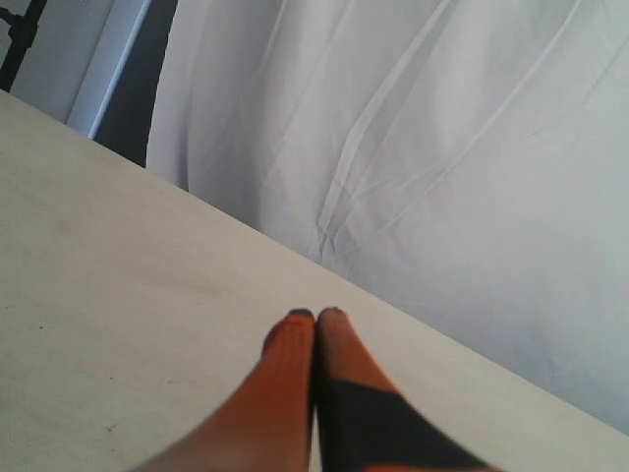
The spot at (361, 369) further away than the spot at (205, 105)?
no
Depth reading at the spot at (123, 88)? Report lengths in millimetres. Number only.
1023
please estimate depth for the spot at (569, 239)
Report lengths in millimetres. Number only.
786
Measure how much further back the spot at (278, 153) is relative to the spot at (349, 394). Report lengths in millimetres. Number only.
707
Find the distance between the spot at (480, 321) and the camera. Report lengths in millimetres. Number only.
851
